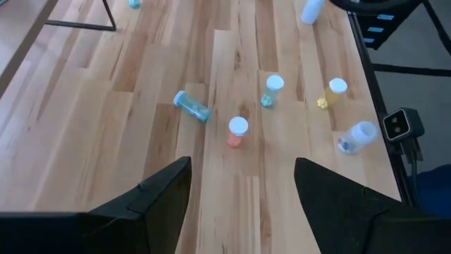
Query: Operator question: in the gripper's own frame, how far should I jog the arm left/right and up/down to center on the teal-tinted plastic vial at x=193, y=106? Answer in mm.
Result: 67 mm to the left, 40 mm down
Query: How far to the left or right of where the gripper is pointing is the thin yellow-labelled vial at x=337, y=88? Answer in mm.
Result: 169 mm to the right
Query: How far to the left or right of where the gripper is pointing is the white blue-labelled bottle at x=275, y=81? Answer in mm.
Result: 65 mm to the right
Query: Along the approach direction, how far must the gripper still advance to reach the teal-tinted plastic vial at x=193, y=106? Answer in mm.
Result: 275 mm
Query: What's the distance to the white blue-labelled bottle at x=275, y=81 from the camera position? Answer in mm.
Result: 364 mm
